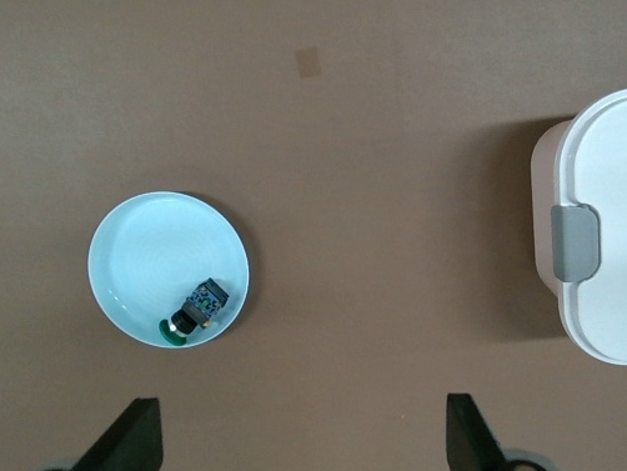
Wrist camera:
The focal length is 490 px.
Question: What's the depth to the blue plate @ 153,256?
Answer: About 575 millimeters

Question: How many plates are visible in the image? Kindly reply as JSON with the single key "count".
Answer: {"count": 1}

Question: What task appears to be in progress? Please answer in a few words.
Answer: Possibly moving a small object between containers

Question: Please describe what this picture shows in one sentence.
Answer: Viewed from above, a brown surface holds a round pale-blue plate with a small dark, green-ended object on it, a white-lidded container with a grey latch at the right edge, and two dark gripper fingers at the bottom.

